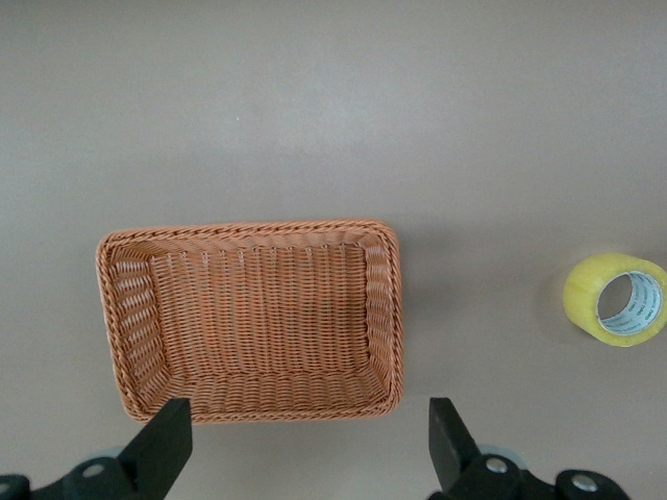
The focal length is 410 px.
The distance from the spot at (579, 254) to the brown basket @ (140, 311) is 562 millimetres.
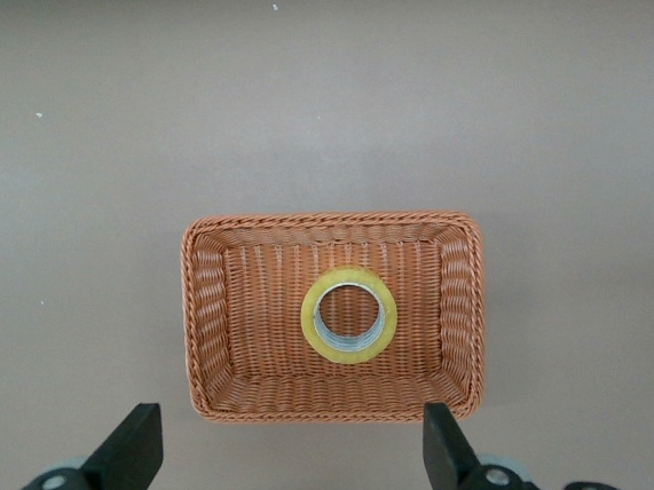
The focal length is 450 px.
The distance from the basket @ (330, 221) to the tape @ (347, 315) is 133 millimetres.
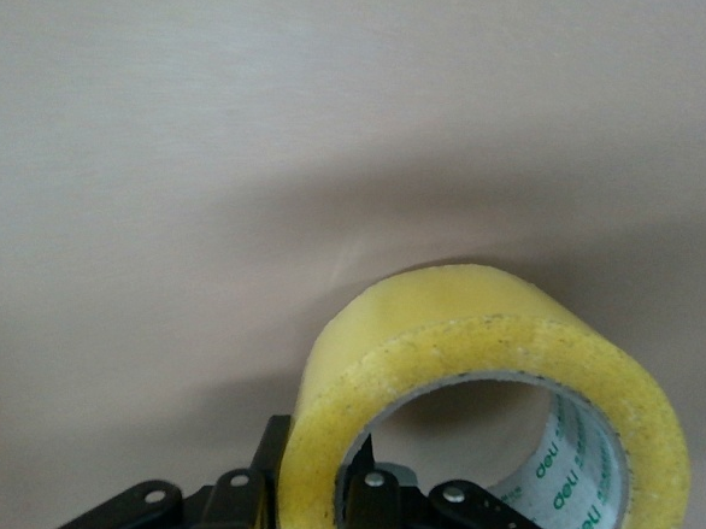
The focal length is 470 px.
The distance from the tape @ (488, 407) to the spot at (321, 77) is 137 millimetres.
